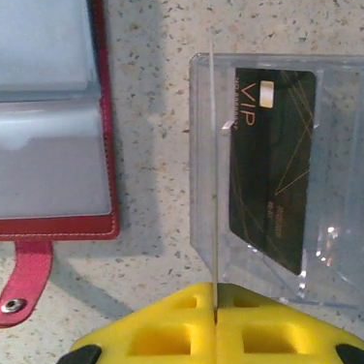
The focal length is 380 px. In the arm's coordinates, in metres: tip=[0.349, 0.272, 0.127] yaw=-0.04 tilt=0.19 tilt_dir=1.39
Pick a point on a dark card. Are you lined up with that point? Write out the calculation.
Dark card: at (272, 167)
Spot straight below the gripper: (209, 170)
Error right in the image ≈ 0.027 m
Error up in the image ≈ 0.012 m
Image right, in the arm's axes = (cos(yaw), sin(yaw)) = (cos(-0.04), sin(-0.04)) = (0.999, -0.040)
Image up, in the arm's axes = (-sin(yaw), cos(yaw)) = (0.040, 0.999)
Move = error right × image right + error up × image up = 0.027 × (0.999, -0.040) + 0.012 × (0.040, 0.999) = (0.027, 0.011) m
Goal = tip + move = (0.349, 0.272) + (0.027, 0.011) = (0.376, 0.283) m
Distance to move = √(0.027² + 0.011²) = 0.029 m
Lined up (within 0.02 m)? 0.029 ≥ 0.02, so no
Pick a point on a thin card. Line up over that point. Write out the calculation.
Thin card: at (214, 119)
Spot straight below the gripper: (209, 170)
Error right in the image ≈ 0.003 m
Error up in the image ≈ 0.027 m
Image right, in the arm's axes = (cos(yaw), sin(yaw)) = (cos(-0.04), sin(-0.04)) = (0.999, -0.040)
Image up, in the arm's axes = (-sin(yaw), cos(yaw)) = (0.040, 0.999)
Move = error right × image right + error up × image up = 0.003 × (0.999, -0.040) + 0.027 × (0.040, 0.999) = (0.004, 0.027) m
Goal = tip + move = (0.349, 0.272) + (0.004, 0.027) = (0.353, 0.299) m
Distance to move = √(0.004² + 0.027²) = 0.027 m
Lined up to begin with (within 0.02 m)? 0.027 ≥ 0.02, so no
